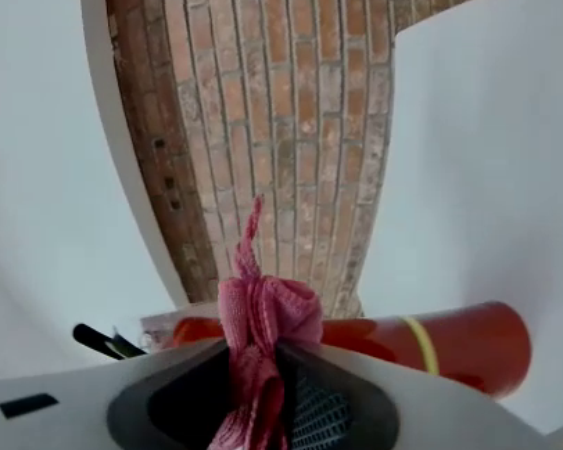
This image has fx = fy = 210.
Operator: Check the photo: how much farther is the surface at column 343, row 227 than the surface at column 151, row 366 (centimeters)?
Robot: about 59.6 cm
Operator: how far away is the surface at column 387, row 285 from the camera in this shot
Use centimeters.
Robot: about 53.6 cm
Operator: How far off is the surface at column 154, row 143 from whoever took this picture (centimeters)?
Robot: about 52.0 cm
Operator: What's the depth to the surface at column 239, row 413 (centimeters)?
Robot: about 7.9 cm
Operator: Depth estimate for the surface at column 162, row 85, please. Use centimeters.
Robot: about 44.0 cm
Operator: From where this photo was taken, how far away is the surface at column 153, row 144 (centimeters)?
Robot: about 52.2 cm
